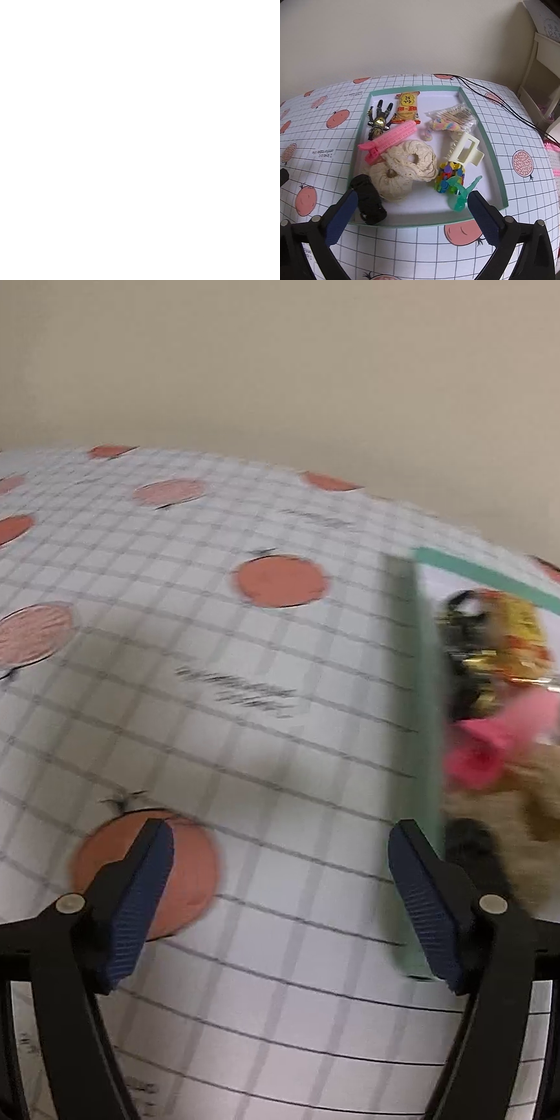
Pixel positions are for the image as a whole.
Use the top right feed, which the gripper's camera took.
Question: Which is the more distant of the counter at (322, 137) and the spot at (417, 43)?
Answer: Probably the spot at (417, 43).

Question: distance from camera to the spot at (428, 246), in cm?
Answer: Its depth is about 13.7 cm.

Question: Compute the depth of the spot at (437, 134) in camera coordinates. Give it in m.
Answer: It's roughly 0.251 m from the lens.

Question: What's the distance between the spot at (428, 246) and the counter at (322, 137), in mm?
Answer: Roughly 313 mm in a straight line.

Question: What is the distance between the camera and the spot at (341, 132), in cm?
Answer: Its depth is about 26.2 cm.

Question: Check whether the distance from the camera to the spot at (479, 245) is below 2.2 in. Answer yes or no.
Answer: No

